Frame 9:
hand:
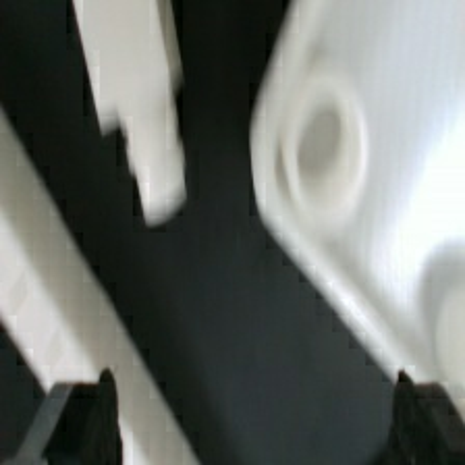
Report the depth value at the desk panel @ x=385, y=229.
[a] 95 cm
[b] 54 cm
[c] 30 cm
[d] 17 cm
[d] 17 cm
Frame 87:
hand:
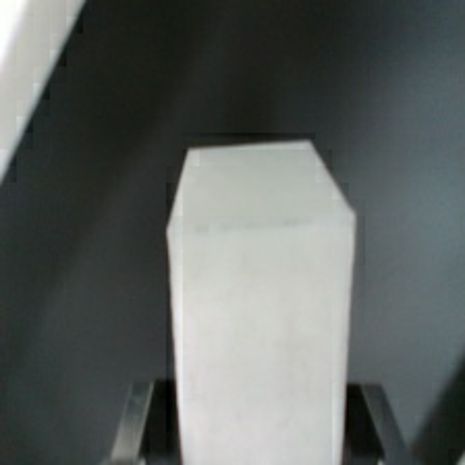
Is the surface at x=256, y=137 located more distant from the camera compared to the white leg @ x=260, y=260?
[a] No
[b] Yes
[b] Yes
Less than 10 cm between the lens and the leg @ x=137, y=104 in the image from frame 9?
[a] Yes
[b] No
[b] No
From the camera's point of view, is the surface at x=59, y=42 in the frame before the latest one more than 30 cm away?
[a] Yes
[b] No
[b] No
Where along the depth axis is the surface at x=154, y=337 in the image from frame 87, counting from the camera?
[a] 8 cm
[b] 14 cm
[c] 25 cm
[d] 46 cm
[b] 14 cm
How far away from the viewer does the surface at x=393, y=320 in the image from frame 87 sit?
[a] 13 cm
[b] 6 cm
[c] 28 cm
[a] 13 cm
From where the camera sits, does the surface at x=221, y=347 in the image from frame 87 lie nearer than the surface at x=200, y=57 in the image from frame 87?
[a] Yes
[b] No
[a] Yes
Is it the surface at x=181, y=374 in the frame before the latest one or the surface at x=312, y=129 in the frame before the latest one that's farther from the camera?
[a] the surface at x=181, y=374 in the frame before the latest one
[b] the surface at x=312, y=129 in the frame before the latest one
[a] the surface at x=181, y=374 in the frame before the latest one
